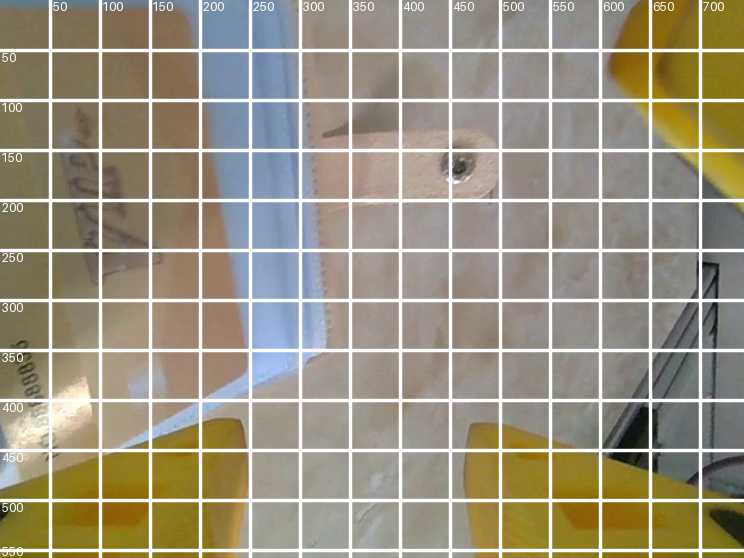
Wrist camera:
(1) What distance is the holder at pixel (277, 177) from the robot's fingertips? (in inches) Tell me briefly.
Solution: 2.9 inches from the fingertips.
